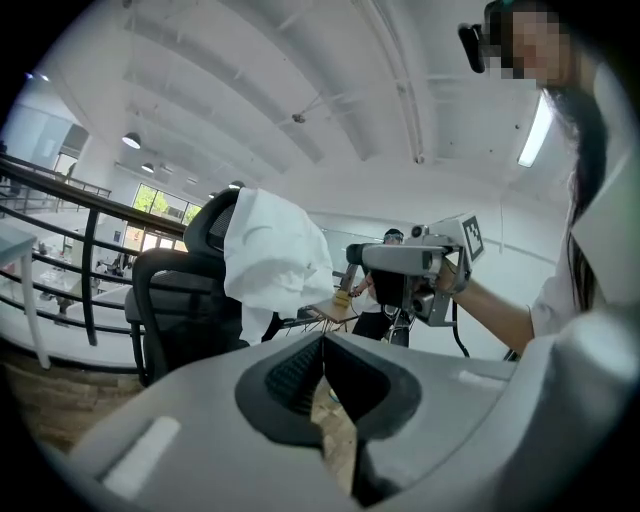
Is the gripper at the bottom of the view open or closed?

It looks slightly open, with a narrow gap between its jaws.

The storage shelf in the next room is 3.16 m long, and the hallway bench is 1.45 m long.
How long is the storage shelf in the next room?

3.16 m

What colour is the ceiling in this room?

The ceiling is white.

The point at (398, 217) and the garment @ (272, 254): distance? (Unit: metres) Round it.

2.5 metres.

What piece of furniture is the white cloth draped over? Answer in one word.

Chair

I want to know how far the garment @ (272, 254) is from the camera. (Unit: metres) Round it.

0.2 metres.

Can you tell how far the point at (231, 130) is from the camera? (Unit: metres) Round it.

2.6 metres.

